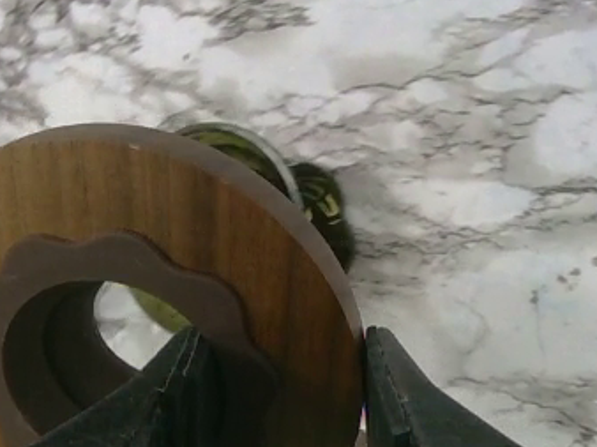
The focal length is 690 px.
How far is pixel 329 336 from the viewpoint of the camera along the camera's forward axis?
0.128m

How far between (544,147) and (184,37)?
0.233 meters

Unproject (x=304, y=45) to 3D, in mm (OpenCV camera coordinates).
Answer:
(4, -104, 411)

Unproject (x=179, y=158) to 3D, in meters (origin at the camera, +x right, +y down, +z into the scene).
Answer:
(-0.020, -0.011, 0.118)

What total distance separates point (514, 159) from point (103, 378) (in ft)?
0.856

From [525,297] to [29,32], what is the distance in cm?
38.5

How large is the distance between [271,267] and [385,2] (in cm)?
30.3

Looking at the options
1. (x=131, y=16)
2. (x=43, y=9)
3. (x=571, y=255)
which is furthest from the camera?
(x=43, y=9)

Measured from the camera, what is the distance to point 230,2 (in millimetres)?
433

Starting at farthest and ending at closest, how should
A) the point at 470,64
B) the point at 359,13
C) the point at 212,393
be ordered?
the point at 359,13 → the point at 470,64 → the point at 212,393

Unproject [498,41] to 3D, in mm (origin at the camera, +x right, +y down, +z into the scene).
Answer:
(105, -95, 364)

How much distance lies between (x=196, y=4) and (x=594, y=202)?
0.267 meters

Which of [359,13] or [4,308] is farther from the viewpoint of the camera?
[359,13]

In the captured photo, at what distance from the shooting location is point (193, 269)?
0.126m

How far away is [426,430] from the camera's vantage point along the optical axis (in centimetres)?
8.5

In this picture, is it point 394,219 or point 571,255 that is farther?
point 394,219

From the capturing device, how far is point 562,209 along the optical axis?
0.346m

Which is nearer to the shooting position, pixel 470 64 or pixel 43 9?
pixel 470 64

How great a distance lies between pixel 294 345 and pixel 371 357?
0.015 m

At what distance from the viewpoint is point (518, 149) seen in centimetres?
35.6

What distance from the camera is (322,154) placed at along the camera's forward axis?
40.2cm

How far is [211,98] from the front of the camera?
0.436 metres

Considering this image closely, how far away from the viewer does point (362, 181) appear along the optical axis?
391 mm
